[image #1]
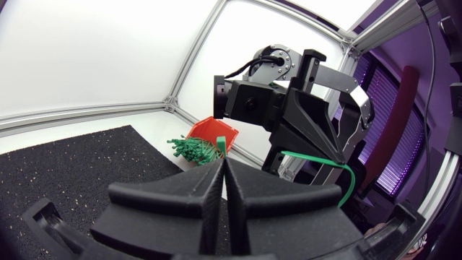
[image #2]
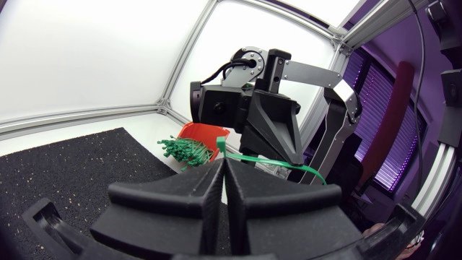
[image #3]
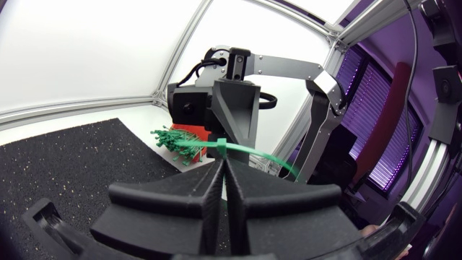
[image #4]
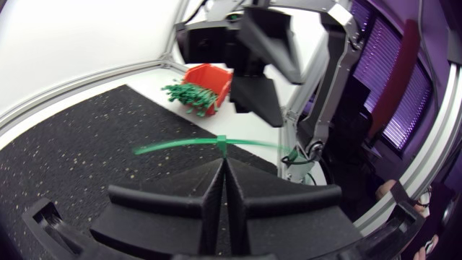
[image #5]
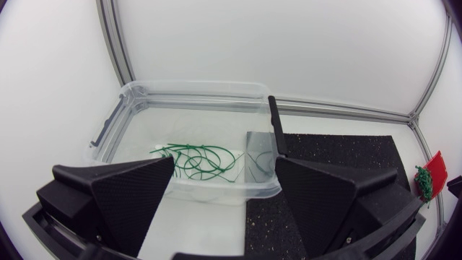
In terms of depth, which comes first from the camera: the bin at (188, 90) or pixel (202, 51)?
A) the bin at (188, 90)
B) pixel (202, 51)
A
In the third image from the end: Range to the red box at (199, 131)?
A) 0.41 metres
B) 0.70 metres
B
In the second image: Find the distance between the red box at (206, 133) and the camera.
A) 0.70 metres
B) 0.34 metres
A
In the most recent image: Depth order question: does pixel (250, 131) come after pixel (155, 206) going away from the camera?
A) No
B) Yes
B
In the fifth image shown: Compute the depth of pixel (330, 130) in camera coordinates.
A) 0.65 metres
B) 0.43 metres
B
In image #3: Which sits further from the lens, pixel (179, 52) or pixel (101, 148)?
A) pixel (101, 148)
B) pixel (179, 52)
B
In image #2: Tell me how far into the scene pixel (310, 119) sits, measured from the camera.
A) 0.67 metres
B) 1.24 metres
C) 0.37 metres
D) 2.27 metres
A
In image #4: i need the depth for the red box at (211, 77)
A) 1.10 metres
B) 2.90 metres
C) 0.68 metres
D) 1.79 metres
C
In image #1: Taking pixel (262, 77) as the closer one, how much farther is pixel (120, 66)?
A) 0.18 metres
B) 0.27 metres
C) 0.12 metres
B
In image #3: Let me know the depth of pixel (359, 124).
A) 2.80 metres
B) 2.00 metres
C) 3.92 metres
B
